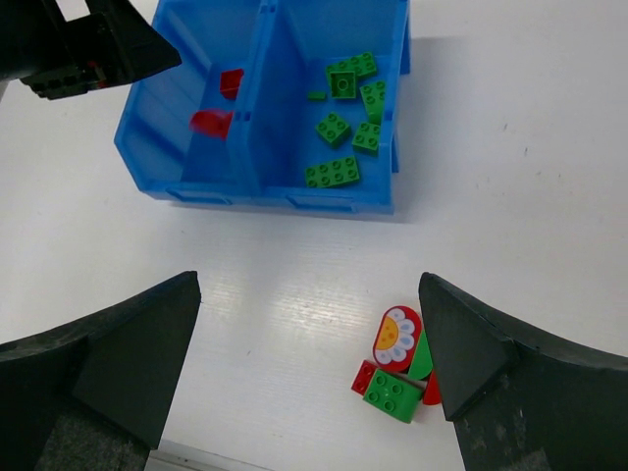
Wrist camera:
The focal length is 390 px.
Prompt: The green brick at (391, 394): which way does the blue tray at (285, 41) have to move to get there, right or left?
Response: right

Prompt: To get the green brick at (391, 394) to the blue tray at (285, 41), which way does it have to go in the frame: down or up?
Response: up

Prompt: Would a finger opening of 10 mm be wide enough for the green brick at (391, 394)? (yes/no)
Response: No.

